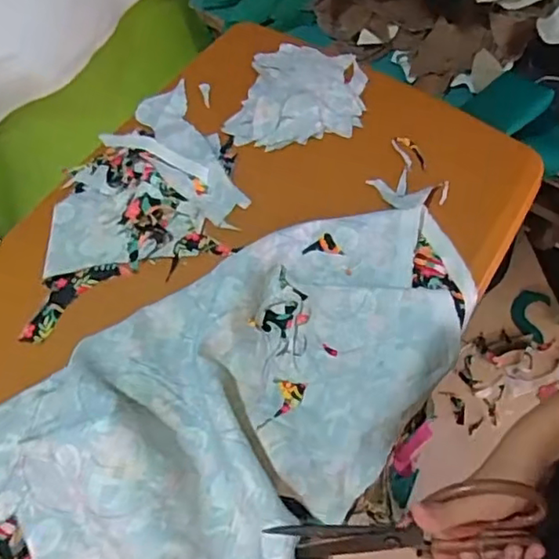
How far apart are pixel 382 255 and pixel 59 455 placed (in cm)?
34.4

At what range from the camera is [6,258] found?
2.635 feet

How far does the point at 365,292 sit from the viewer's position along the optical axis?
1.943ft

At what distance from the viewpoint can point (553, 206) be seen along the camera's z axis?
0.958 m

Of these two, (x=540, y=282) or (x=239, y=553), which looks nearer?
(x=239, y=553)

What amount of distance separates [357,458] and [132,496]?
186 mm

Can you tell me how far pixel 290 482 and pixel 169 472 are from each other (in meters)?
0.101

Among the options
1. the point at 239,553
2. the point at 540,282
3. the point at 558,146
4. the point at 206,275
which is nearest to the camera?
the point at 239,553

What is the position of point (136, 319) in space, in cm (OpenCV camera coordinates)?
(-13.7, 3.7, 62.2)

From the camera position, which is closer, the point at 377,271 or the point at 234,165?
the point at 377,271

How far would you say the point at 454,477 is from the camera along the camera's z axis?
1195mm

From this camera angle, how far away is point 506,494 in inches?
15.84

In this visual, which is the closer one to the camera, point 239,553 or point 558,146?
point 239,553

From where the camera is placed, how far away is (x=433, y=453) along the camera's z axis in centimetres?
122.1

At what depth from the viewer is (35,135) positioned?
101.9cm

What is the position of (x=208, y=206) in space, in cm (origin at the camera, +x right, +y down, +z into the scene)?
(-7.9, -8.5, 70.2)

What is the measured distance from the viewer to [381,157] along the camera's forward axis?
2.298 ft

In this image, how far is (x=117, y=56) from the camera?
1047mm

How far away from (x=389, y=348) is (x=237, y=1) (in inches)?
27.86

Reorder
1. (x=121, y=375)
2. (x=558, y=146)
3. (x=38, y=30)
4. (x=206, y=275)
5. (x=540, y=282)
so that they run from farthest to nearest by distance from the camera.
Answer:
(x=540, y=282) > (x=38, y=30) > (x=558, y=146) > (x=206, y=275) > (x=121, y=375)

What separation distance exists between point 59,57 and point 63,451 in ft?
2.305

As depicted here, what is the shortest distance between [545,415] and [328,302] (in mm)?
248

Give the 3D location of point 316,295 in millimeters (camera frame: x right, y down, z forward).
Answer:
(39, 15, 612)
